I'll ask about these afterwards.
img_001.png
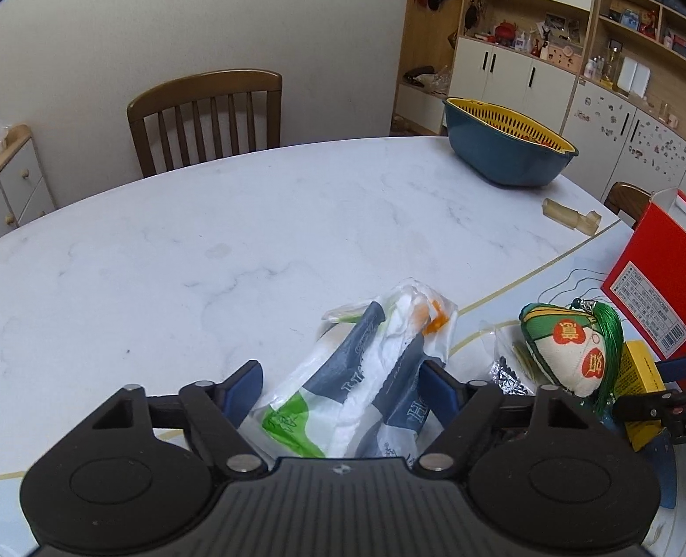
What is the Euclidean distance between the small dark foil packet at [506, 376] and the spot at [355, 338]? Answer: ~9.2 centimetres.
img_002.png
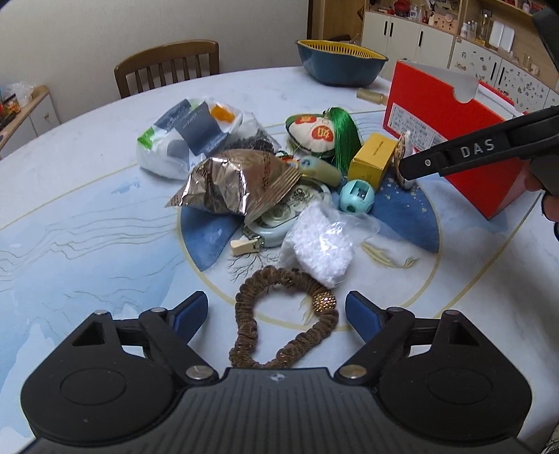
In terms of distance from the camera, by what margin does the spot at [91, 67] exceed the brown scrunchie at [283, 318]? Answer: ~56.9 centimetres.
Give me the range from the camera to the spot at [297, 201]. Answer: ~21.5 centimetres.
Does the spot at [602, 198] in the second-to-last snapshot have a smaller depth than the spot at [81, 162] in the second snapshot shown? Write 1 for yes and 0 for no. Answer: 0
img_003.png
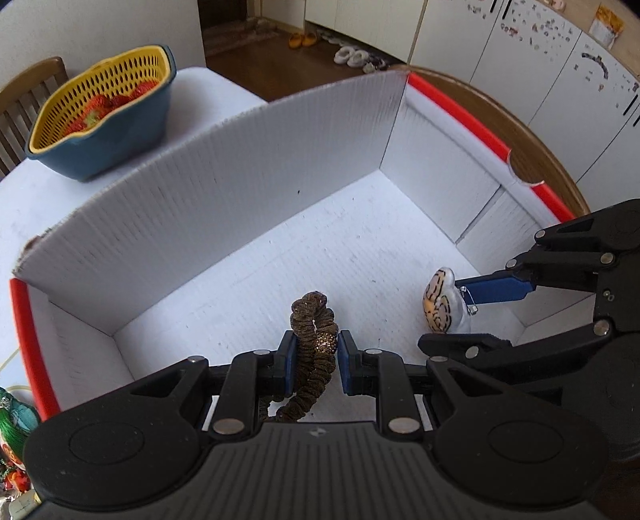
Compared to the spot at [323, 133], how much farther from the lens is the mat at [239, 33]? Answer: ~175.1 centimetres.
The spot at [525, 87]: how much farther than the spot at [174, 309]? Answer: ~84.7 centimetres.
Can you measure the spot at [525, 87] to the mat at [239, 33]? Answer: ~223.1 centimetres.
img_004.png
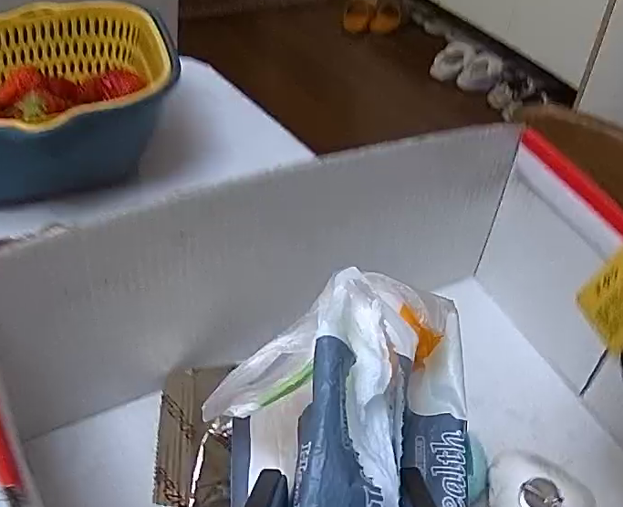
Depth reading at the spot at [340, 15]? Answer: ~266.6 centimetres.
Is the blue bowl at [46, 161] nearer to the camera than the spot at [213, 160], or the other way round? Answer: The blue bowl at [46, 161].
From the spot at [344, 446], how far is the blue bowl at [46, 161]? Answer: ~32.4 centimetres.
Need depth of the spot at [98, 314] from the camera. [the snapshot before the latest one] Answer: ~15.8 centimetres.
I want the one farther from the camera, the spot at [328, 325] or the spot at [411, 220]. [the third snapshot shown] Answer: The spot at [411, 220].
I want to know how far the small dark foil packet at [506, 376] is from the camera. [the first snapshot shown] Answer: ~15.4 centimetres.
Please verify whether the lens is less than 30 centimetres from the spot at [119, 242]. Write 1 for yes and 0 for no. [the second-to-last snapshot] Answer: 1
